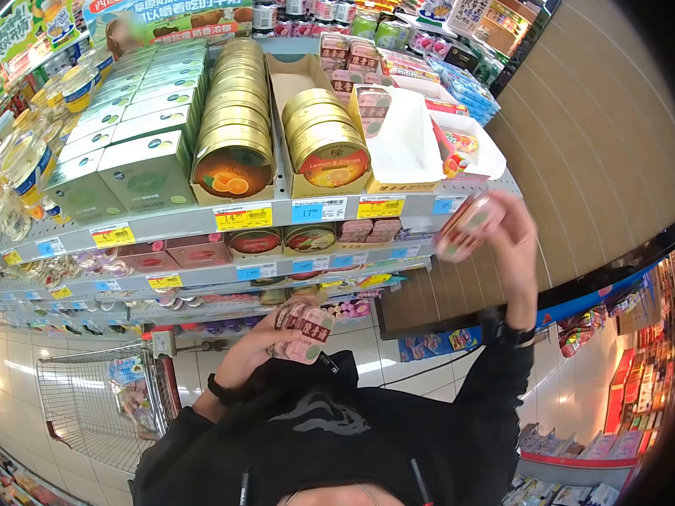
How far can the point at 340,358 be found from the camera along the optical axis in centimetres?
61.2

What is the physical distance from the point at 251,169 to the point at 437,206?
0.312m

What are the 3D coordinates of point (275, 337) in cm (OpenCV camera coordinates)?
(-9.5, 13.3, 38.4)

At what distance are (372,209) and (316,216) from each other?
89mm

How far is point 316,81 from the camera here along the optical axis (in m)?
0.471

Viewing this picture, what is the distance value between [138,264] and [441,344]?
1.363 meters

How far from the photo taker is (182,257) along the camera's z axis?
41.0 centimetres

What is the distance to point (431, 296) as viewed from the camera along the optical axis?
1152 mm

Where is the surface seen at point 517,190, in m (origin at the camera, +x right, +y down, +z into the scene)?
(0.434, -0.145, 0.494)

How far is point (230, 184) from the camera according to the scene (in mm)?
288

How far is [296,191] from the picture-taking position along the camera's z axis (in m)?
0.322

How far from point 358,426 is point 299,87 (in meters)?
0.633

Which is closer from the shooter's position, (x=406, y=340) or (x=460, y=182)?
(x=460, y=182)

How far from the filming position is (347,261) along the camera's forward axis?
22.86 inches

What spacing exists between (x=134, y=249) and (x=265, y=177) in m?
0.286

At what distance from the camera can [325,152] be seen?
276 mm

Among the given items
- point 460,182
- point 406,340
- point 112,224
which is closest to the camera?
point 112,224

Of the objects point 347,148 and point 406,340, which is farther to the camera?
point 406,340

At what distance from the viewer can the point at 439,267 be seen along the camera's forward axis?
42.98 inches

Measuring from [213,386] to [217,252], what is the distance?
0.252 meters

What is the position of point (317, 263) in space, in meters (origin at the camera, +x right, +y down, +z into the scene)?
(-0.044, 0.023, 0.556)

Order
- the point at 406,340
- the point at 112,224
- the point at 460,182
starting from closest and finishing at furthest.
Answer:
the point at 112,224, the point at 460,182, the point at 406,340
